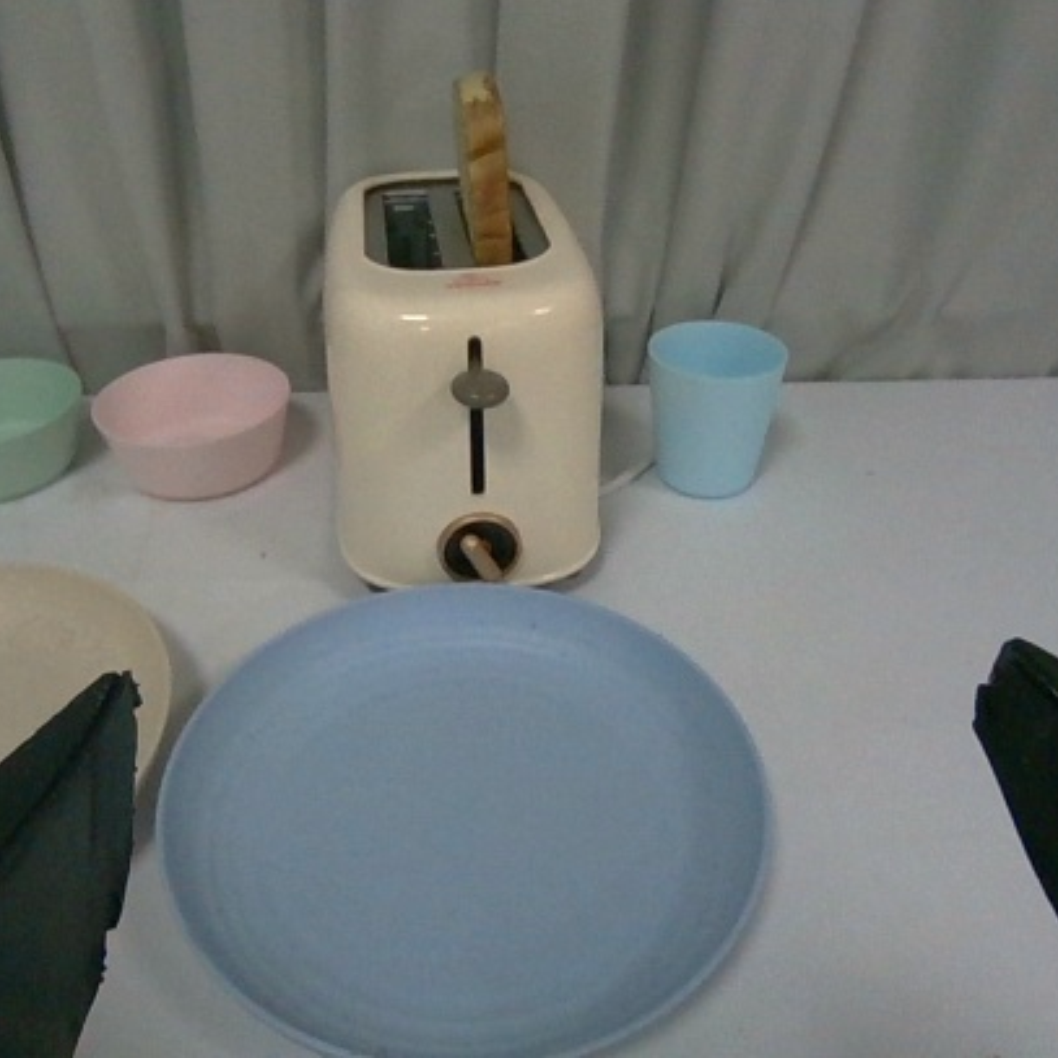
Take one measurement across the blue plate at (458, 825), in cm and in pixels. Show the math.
Actual size ≈ 22.3 cm
Opposite edges: (157, 821), (768, 821)
Apparent size = 768 − 157 = 611 px
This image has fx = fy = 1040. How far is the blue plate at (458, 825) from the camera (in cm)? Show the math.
Distance from the camera = focal length × actual size ÷ apparent size = 1040 × 22.3 ÷ 611 = 38.0 cm
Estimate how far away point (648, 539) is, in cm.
56.7
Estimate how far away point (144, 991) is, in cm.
34.8
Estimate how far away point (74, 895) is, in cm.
8.1
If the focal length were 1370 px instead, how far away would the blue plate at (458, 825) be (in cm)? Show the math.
Distance from the camera = focal length × actual size ÷ apparent size = 1370 × 22.3 ÷ 611 = 50.0 cm
